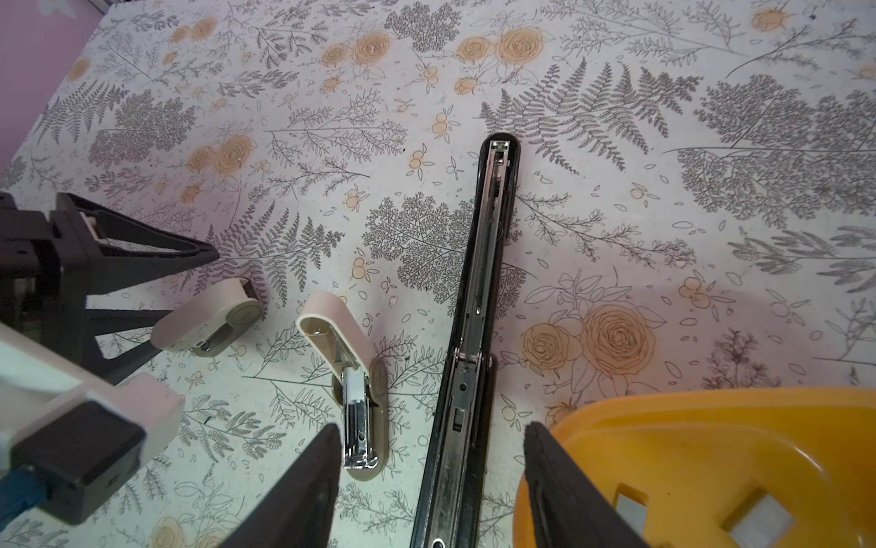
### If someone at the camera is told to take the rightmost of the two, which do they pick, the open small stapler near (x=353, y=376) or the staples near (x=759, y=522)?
the staples

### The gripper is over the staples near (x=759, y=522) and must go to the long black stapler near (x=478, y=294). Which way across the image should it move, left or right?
left

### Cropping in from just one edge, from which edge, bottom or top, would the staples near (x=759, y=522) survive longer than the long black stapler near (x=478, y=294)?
top

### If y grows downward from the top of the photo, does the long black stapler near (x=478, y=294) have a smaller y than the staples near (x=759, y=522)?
yes

